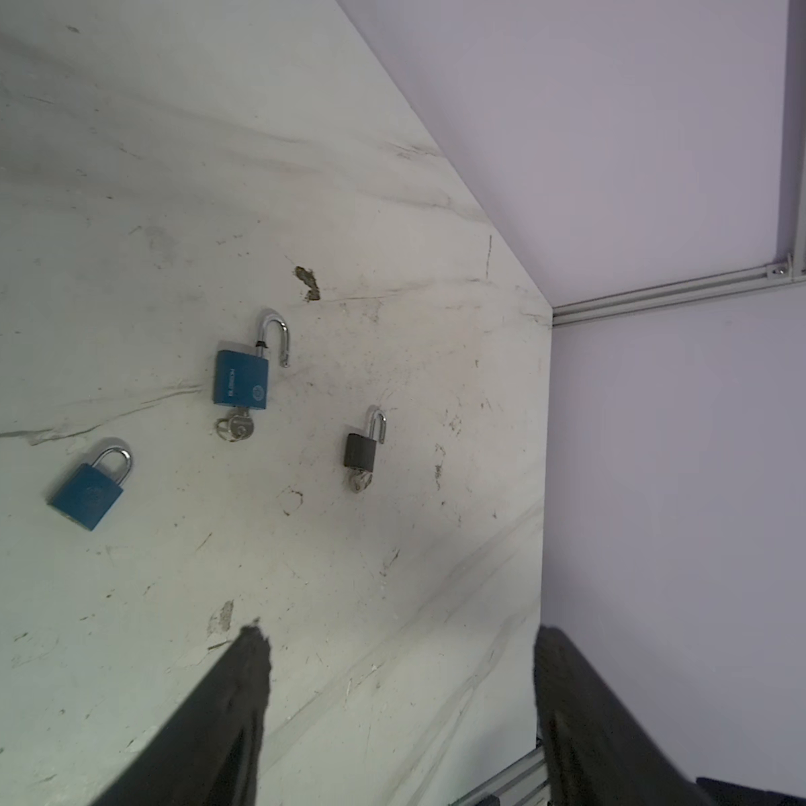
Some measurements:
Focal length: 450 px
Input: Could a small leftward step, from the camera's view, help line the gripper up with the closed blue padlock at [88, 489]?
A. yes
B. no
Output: A
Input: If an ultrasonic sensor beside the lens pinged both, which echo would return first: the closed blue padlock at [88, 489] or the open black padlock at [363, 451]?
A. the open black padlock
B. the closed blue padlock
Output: B
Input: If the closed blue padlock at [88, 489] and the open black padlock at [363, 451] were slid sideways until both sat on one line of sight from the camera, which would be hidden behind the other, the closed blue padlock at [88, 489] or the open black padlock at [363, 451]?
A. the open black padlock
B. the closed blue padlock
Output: A
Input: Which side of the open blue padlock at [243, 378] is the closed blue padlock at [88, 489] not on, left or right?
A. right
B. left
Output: A
